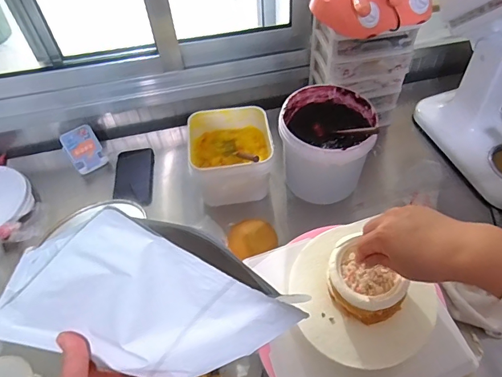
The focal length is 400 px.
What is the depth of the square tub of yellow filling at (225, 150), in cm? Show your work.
Opposite edges: (230, 107), (230, 204)
True size across the line of sight: about 21.1 cm
Size in the image = 204 - 107 = 97 px
Depth = focal length * true size / size in the image = 400 * 21.1 / 97 = 87.0 cm
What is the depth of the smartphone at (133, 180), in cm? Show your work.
Opposite edges: (143, 148), (143, 206)
True size across the line of sight: about 12.9 cm
Size in the image = 206 - 148 = 58 px
Depth = focal length * true size / size in the image = 400 * 12.9 / 58 = 89.0 cm
